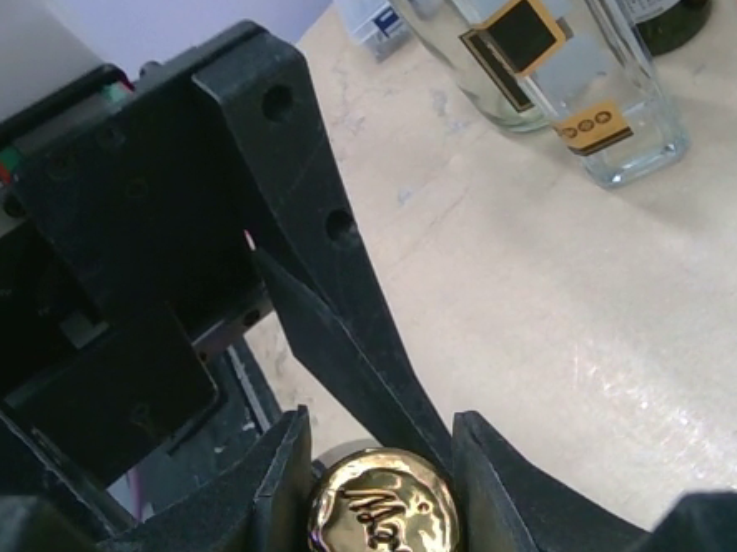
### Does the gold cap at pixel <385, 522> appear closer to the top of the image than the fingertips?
No

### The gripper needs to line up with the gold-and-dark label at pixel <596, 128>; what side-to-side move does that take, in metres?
0.122 m to the right

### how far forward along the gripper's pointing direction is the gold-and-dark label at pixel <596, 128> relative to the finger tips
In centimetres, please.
About 26.9 cm

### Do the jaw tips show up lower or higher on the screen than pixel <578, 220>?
Lower

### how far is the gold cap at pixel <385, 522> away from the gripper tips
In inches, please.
About 1.1 in

